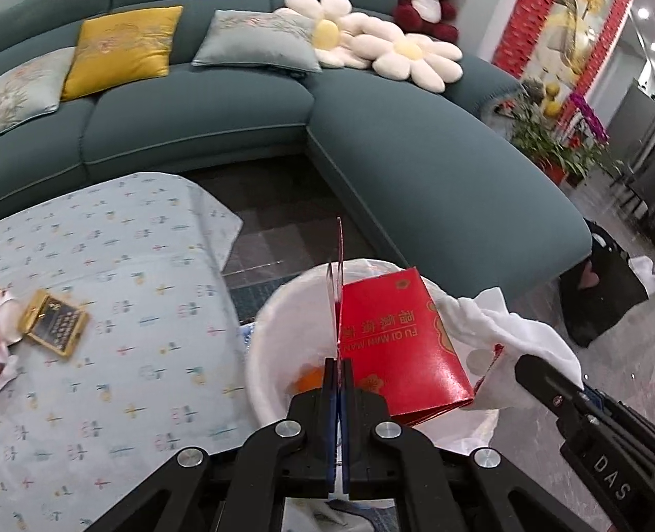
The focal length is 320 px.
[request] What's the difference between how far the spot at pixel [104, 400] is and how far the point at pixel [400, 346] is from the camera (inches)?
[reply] About 3.4 inches
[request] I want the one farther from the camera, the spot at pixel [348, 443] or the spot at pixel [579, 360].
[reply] The spot at pixel [579, 360]
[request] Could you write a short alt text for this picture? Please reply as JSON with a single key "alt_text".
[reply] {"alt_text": "A black gripper above a lined white bin holding a red box, in a living room with a teal sectional sofa and a cloth-covered table."}
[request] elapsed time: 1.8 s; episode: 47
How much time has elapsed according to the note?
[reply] 1.8 s
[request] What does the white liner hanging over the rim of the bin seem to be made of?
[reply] Thin plastic
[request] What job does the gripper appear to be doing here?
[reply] Putting trash in a bin
